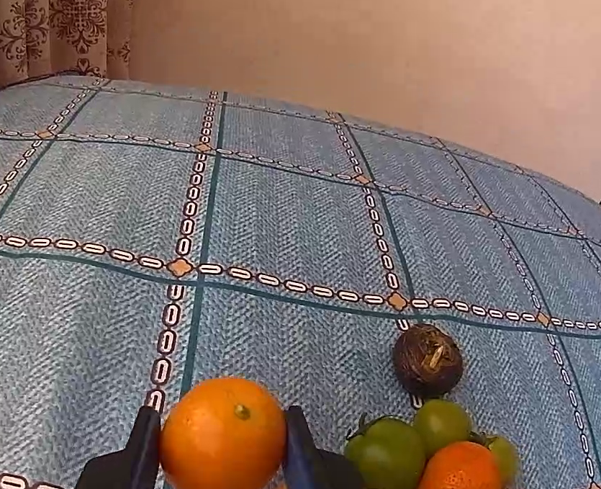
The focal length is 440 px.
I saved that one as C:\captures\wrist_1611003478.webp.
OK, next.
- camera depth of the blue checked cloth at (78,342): 17.2 cm
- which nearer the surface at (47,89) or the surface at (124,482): the surface at (124,482)
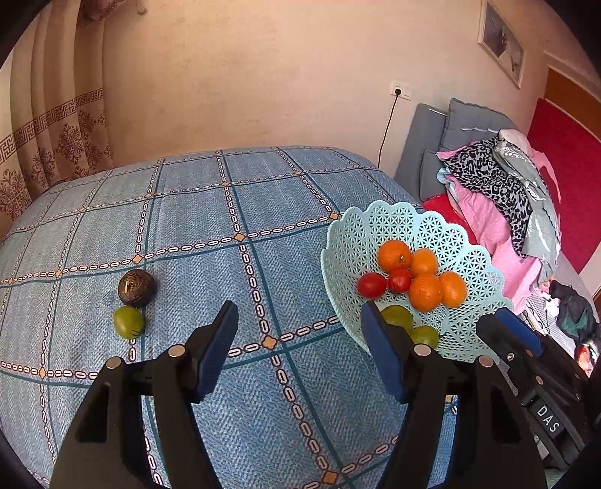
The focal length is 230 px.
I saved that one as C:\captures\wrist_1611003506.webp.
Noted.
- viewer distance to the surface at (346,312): 16.8 cm
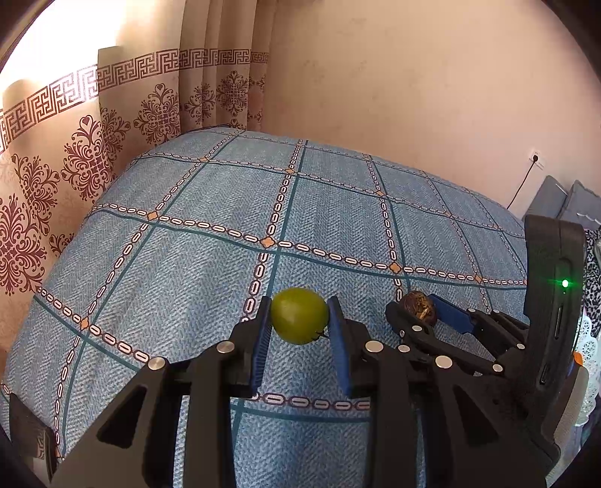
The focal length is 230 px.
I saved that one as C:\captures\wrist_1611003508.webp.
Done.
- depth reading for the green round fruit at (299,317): 10.4 cm
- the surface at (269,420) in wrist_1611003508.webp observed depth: 11.1 cm
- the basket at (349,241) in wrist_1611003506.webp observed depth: 24.3 cm
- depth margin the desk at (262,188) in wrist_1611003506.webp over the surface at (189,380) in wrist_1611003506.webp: 28.8 cm
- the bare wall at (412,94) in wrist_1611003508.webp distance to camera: 74.7 cm
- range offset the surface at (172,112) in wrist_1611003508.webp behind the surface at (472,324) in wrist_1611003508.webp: 21.7 cm
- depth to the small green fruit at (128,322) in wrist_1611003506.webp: 14.5 cm
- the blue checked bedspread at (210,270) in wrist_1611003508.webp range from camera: 17.6 cm
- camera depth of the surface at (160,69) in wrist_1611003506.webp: 62.7 cm
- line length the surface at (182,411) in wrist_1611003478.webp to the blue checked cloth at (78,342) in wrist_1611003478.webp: 9.7 cm
